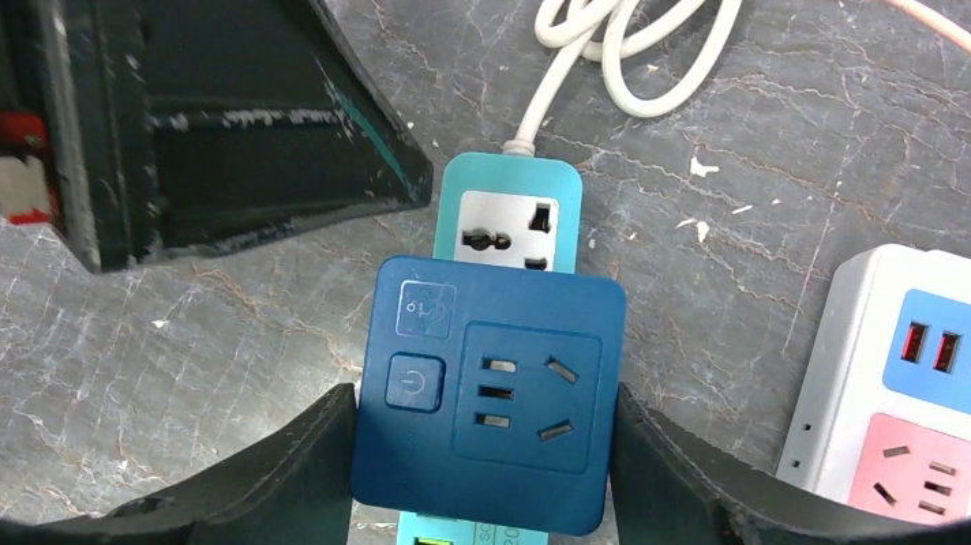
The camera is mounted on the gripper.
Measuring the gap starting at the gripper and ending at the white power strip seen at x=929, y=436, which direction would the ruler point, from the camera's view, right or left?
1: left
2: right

2: right

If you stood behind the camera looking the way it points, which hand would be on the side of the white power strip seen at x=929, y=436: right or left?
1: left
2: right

2: right

